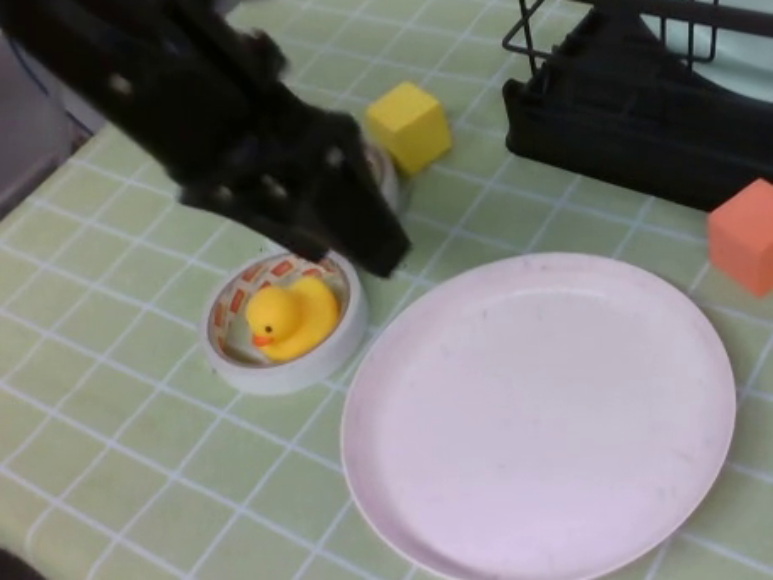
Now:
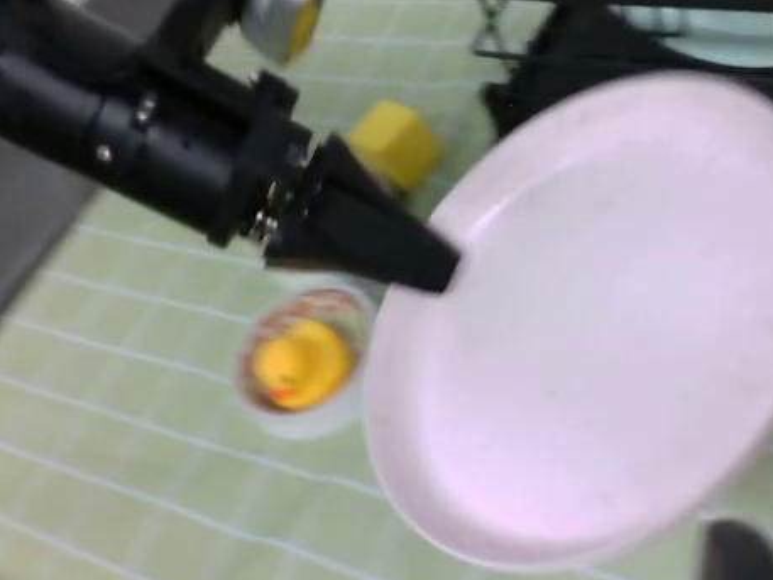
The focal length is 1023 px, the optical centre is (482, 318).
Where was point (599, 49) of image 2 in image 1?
[624, 64]
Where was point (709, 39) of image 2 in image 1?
[737, 70]
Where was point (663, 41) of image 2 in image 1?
[691, 65]
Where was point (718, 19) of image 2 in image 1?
[749, 49]
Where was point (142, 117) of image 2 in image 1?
moved
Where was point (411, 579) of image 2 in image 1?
[356, 551]
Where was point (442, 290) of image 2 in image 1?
moved
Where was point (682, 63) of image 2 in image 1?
[704, 88]
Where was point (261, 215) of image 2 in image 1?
moved
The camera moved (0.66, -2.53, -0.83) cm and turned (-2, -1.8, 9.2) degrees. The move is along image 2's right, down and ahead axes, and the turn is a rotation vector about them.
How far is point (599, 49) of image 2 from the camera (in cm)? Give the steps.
Match in image 1: (624, 64)
Lens distortion: small
With the camera's turn undone = (624, 64) rotated by (2, 1.8, -9.2) degrees = (612, 2)
Disparity in y = 2 - 49 = -47 px
Pixels from centre = 2 - 318 = -316 px
Depth = (focal length * move down - pixels from centre * move ahead) / disparity = (1023 * (-2.53) - (-316) * (-0.83)) / (-47) = (-2588.19 - 262.28) / (-47) = -2850.47 / (-47) = 60.6 cm
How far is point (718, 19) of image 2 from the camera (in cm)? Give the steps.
Match in image 1: (749, 49)
Lens distortion: small
With the camera's turn undone = (749, 49) rotated by (2, 1.8, -9.2) degrees = (736, -35)
Disparity in y = -35 - 19 = -54 px
Pixels from centre = -35 - 318 = -353 px
Depth = (focal length * move down - pixels from centre * move ahead) / disparity = (1023 * (-2.53) - (-353) * (-0.83)) / (-54) = (-2588.19 - 292.99) / (-54) = -2881.18 / (-54) = 53.4 cm
